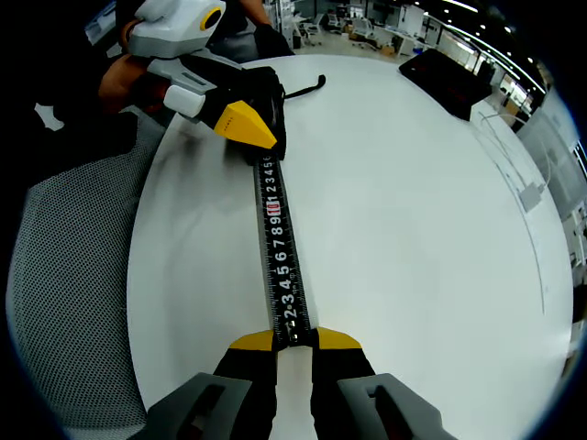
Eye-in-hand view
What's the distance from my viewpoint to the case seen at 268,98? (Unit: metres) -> 0.144m
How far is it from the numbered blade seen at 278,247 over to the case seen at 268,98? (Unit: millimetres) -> 133mm
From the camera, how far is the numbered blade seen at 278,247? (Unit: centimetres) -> 13.2cm
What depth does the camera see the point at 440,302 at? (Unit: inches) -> 4.9in
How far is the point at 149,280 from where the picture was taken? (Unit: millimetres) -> 148mm
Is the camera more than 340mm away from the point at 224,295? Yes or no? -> no
